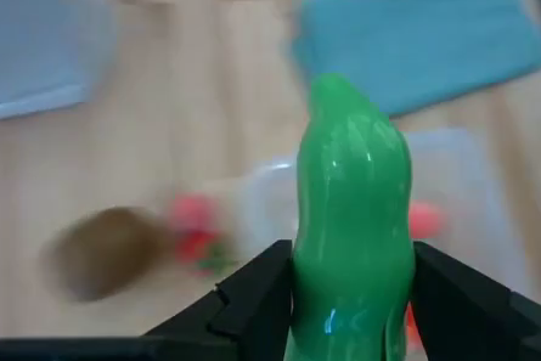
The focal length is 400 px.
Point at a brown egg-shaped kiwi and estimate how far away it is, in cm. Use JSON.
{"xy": [105, 250], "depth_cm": 24.4}
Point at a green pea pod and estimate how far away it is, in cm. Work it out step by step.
Position in the image: (353, 258)
Edge pixels: (296, 237), (412, 245)
Span in the image = √((412 - 296)² + (245 - 237)²) = 116 px
Actual span ≈ 2.7 cm
Depth = focal length × actual span / span in the image = 400 × 2.7 / 116 = 9.3 cm
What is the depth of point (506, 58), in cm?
38.3
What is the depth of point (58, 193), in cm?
27.9
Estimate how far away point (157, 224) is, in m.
0.288
